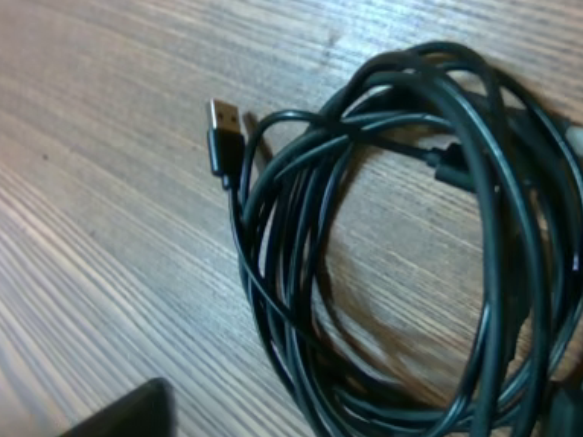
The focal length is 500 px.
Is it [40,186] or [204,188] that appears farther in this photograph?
[40,186]

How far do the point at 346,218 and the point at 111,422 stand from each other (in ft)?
0.36

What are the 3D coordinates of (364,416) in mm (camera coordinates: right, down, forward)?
(25, 67, 165)

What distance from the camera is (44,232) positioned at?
11.94 inches

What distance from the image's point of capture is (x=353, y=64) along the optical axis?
167mm

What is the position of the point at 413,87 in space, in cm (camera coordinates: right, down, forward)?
(3.3, -3.5, 13.0)

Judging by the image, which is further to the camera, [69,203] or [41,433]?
[41,433]

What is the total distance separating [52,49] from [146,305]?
0.15 meters

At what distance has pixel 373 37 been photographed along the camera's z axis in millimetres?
162

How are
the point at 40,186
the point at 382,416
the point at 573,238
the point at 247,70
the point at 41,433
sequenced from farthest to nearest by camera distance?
the point at 41,433 → the point at 40,186 → the point at 247,70 → the point at 382,416 → the point at 573,238

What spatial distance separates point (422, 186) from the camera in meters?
0.15

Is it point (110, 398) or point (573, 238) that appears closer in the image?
point (573, 238)

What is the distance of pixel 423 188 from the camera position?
0.15 metres

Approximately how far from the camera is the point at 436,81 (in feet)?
0.39

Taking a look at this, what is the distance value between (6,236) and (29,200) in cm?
3.9

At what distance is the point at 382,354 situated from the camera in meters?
0.17

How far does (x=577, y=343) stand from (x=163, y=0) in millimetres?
211

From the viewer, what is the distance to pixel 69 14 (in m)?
0.27

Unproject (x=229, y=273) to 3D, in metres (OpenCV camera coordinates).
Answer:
(-0.025, 0.023, 0.212)

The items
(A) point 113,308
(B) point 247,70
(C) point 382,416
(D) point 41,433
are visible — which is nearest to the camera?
(C) point 382,416

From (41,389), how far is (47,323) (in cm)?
4.5

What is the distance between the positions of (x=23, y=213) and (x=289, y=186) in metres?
0.21

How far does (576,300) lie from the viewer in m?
0.11
